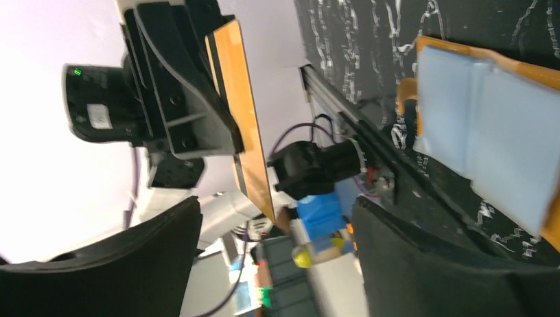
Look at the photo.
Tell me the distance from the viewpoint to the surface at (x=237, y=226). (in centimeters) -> Approx. 49.8 cm
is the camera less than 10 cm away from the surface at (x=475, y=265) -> Yes
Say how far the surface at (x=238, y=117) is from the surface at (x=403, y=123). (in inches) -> Approx. 9.8 in
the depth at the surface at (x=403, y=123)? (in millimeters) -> Approx. 332 mm
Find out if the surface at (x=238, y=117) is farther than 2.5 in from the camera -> Yes
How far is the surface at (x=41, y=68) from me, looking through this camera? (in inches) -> Approx. 22.6 in
